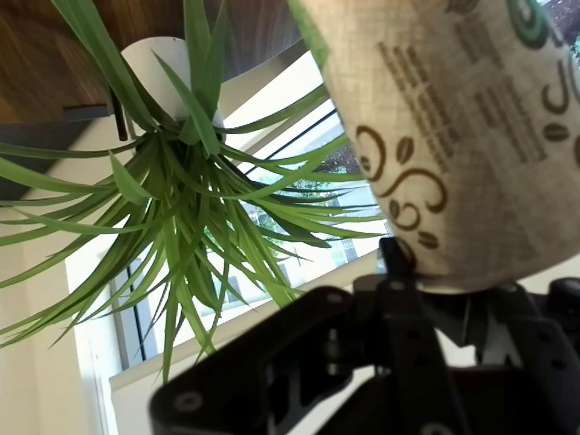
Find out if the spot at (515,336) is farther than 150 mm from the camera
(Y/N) N.
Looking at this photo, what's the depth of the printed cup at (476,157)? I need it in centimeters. 11.5
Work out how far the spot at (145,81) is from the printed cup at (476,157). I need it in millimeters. 422
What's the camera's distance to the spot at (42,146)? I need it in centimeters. 143.2
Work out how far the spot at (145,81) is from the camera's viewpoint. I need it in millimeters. 467
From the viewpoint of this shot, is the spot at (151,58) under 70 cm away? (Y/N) Y.
